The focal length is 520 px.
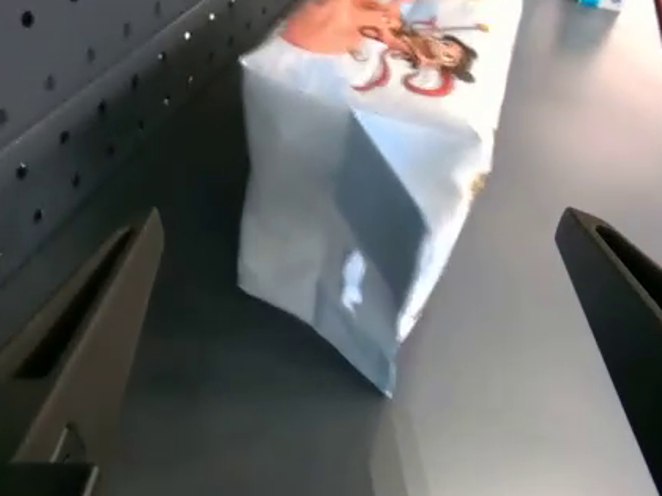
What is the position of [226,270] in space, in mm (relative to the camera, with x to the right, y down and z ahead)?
(-48, 10, 237)

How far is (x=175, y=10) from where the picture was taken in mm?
260

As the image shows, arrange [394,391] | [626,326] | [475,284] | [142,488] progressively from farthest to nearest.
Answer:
[475,284] → [394,391] → [142,488] → [626,326]

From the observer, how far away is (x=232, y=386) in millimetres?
204

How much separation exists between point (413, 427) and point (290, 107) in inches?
5.01

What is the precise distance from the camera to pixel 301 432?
19.4 cm

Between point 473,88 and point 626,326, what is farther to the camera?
point 473,88

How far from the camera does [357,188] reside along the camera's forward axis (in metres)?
0.15

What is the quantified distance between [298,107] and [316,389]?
0.11 meters

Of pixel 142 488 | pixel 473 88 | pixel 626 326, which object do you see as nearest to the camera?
pixel 626 326

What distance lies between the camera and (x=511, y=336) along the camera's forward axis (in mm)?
229

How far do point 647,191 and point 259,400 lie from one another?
24.9cm

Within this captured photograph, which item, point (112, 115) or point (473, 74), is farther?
point (112, 115)

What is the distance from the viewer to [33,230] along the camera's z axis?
213mm

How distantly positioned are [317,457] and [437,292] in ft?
0.31

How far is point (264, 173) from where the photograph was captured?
16.4 centimetres

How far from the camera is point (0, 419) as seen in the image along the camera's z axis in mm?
71

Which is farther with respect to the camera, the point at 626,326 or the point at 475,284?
the point at 475,284

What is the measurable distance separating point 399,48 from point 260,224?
74 millimetres

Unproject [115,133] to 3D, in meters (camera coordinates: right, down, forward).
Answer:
(-0.102, -0.055, 0.244)

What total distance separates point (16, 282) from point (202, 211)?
8.6cm

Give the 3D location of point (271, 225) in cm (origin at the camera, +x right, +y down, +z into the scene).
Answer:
(-2.0, -0.8, 18.0)

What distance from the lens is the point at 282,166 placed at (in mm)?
158
